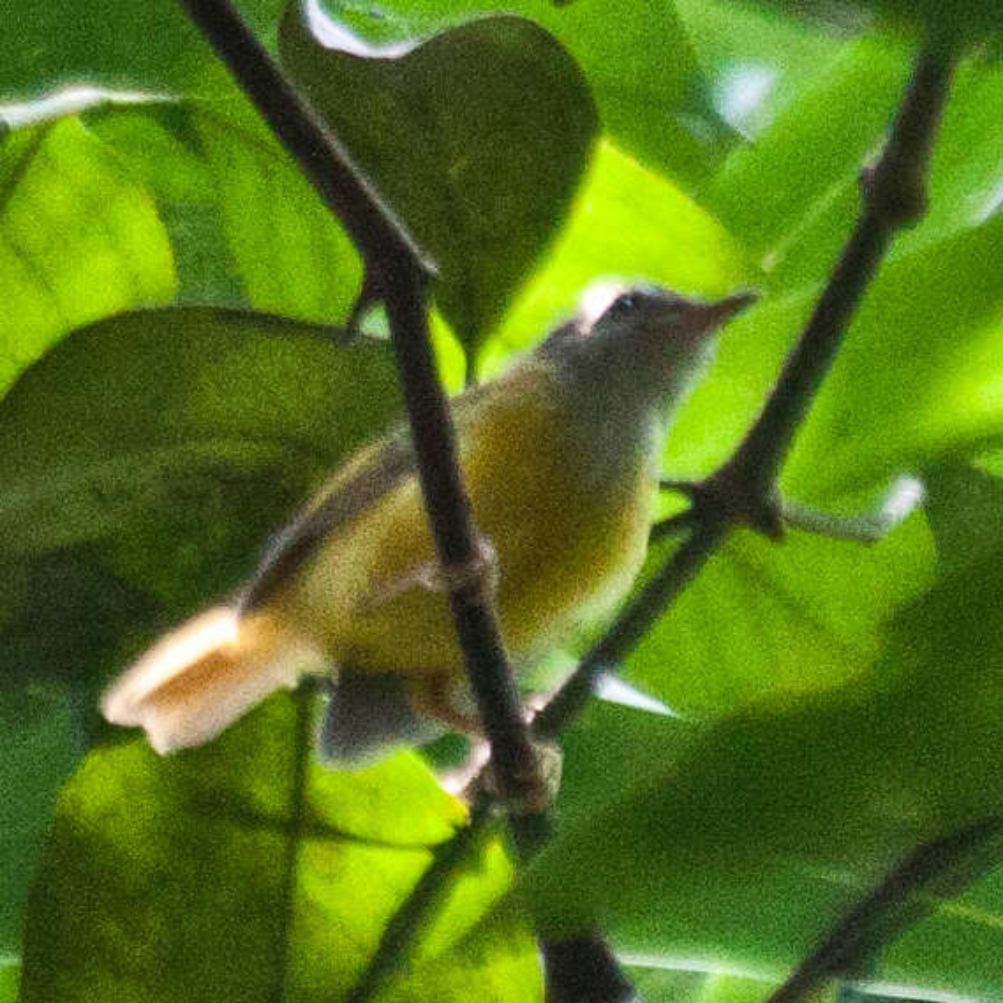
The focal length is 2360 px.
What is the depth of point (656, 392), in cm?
36.4
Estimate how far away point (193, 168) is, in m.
0.281
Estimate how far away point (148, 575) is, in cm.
26.2
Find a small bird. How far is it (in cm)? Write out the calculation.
Position in the image: (388, 568)
Edge pixels: (156, 748), (753, 298)
Size in the image = √((753 - 156)² + (748 - 298)²) = 748 px
Real size ≈ 10.4 cm
Depth = focal length · real size / size in the image = 2360 · 10.4 / 748 = 32.8 cm
